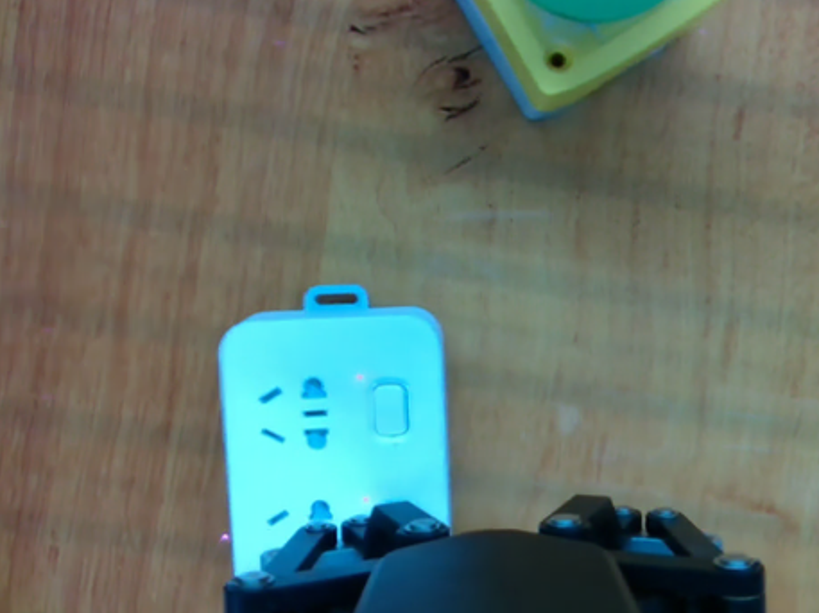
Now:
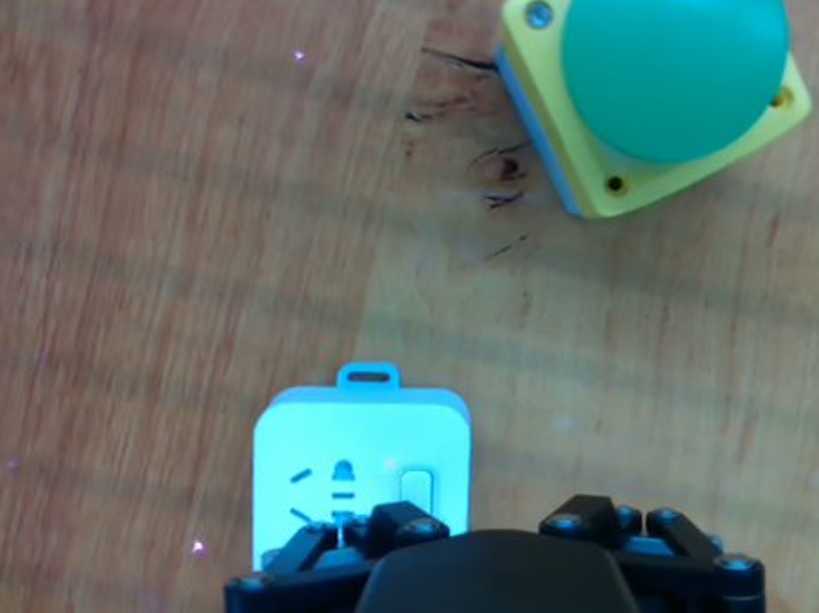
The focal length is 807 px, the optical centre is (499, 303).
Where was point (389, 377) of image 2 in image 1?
[358, 298]
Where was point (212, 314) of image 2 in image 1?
[172, 245]
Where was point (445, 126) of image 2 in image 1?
[394, 37]
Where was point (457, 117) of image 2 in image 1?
[402, 26]
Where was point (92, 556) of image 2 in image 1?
[71, 498]
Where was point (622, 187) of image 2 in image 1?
[565, 63]
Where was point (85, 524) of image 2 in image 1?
[62, 466]
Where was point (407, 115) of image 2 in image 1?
[351, 28]
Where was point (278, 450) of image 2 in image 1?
[246, 372]
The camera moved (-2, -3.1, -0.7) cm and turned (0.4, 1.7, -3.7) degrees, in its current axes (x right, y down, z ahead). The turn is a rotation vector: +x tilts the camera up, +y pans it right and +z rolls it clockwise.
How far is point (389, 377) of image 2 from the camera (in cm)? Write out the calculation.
Same point in image 1: (358, 298)
Lens distortion: small
Without the rotation = (358, 298) rotated by (-0.4, -1.7, 3.7) degrees = (334, 294)
Shift in y = 294 - 377 = -83 px
Pixels from centre = 294 - 303 = -9 px
Depth = (focal length × move down - pixels from centre × move ahead) / shift = (807 × (-3.1) - (-9) × (-0.7)) / (-83) = (-2501.7 - 6.3) / (-83) = -2508 / (-83) = 30.2 cm
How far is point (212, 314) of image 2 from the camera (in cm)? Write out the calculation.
Same point in image 1: (172, 245)
Lens distortion: small
Without the rotation = (172, 245) rotated by (-0.4, -1.7, 3.7) degrees = (148, 228)
Shift in y = 228 - 314 = -86 px
Pixels from centre = 228 - 303 = -75 px
Depth = (focal length × move down - pixels from centre × move ahead) / shift = (807 × (-3.1) - (-75) × (-0.7)) / (-86) = (-2501.7 - 52.5) / (-86) = -2554.2 / (-86) = 29.7 cm
